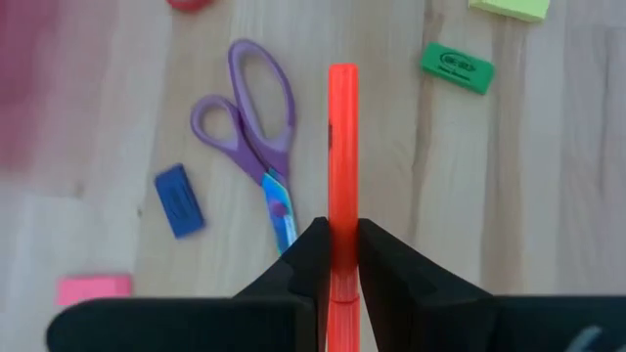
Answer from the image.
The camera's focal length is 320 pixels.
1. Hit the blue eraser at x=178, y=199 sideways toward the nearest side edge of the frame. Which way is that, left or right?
left
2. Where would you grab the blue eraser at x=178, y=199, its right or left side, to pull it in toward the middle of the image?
right
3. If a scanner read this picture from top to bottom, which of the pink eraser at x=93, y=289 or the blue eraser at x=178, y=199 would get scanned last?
the pink eraser
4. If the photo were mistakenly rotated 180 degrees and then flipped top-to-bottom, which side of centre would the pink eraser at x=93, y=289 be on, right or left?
right
